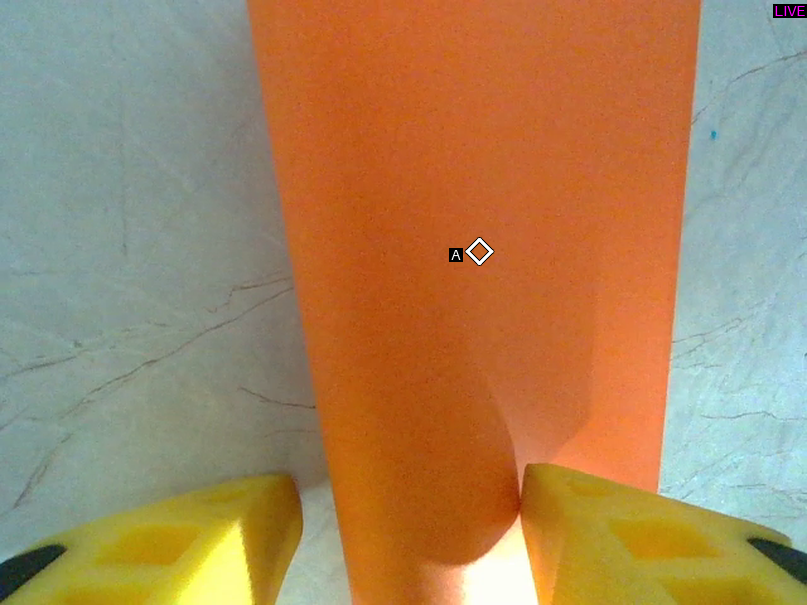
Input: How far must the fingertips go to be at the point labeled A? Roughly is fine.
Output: 0.05m.
